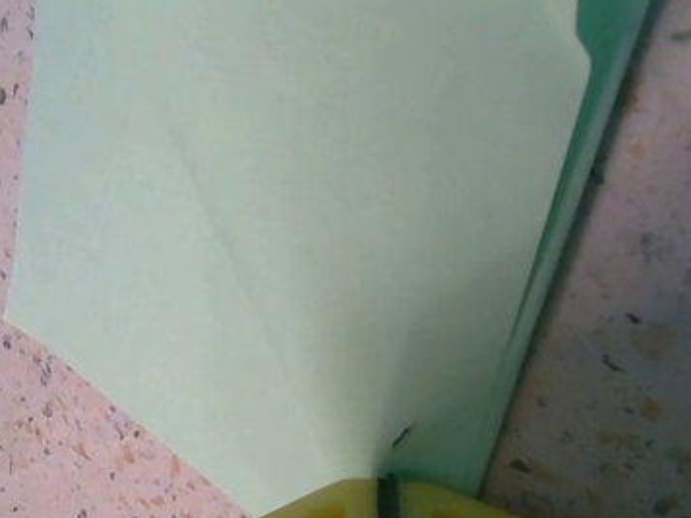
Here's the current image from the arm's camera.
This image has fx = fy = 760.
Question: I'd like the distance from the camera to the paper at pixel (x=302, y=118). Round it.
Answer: I'd estimate 9 centimeters.

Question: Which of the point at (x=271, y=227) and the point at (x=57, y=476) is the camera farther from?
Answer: The point at (x=57, y=476) lies farther out.

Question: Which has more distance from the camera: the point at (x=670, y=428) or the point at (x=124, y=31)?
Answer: I'd go with the point at (x=124, y=31).

